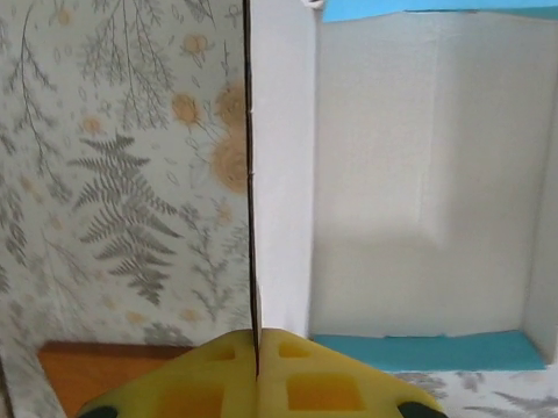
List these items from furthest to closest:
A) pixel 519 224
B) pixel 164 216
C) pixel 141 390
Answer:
1. pixel 164 216
2. pixel 519 224
3. pixel 141 390

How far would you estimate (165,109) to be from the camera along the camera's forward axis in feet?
1.032

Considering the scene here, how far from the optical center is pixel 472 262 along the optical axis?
0.288 metres

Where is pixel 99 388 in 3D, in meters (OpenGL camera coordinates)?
(-0.178, -0.178, -0.448)

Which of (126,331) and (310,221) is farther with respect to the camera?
(126,331)

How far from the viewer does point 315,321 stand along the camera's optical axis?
0.305m

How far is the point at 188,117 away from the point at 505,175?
0.670ft

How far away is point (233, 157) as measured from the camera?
31.9cm

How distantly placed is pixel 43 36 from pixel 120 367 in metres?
0.297

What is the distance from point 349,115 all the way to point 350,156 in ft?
0.079

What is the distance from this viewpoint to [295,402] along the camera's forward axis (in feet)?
0.235

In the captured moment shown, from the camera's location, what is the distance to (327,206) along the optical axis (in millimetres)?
280

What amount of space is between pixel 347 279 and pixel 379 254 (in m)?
0.026

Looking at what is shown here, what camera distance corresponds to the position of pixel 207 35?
0.284 metres

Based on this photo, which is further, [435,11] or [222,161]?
[222,161]

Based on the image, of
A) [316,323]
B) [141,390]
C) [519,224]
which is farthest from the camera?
[316,323]

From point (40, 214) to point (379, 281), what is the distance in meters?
0.294

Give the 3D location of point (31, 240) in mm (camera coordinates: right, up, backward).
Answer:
(-228, -30, -407)

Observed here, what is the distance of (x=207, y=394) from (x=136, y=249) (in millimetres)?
326

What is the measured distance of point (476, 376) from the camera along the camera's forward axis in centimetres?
35.3

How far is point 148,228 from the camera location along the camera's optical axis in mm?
366

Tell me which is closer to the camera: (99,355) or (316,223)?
(316,223)

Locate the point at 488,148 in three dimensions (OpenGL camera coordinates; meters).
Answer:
(0.120, 0.035, -0.265)
